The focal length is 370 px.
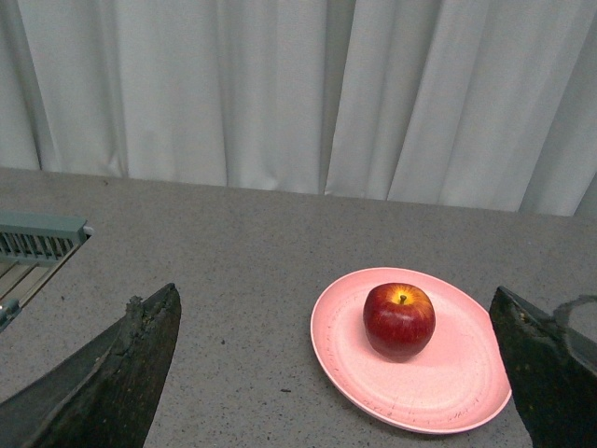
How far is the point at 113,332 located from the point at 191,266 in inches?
19.01

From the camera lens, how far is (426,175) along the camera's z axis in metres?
0.711

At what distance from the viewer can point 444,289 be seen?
1.628 ft

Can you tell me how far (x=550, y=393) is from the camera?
78 mm

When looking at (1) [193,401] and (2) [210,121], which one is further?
(2) [210,121]

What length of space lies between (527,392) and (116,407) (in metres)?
0.089

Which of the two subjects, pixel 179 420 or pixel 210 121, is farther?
pixel 210 121

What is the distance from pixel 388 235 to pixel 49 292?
1.685 ft

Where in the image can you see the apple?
(399, 320)

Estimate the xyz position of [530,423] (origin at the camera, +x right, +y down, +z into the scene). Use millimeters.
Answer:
(53, 45, 85)

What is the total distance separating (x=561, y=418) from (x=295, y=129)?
652mm

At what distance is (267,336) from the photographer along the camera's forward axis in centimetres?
44.2

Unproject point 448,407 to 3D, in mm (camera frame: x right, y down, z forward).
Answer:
(153, 181, 376)

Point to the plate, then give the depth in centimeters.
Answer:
(449,383), 40.0 centimeters

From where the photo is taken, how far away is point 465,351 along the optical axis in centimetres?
43.5

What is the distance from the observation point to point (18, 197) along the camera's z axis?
2.231 feet

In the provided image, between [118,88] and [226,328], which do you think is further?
[118,88]

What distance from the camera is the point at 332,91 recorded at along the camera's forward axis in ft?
2.156

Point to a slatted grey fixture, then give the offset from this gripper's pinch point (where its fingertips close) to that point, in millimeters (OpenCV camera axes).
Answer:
(37, 244), offset (-449, 6, 520)

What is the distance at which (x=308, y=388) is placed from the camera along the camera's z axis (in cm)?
38.7
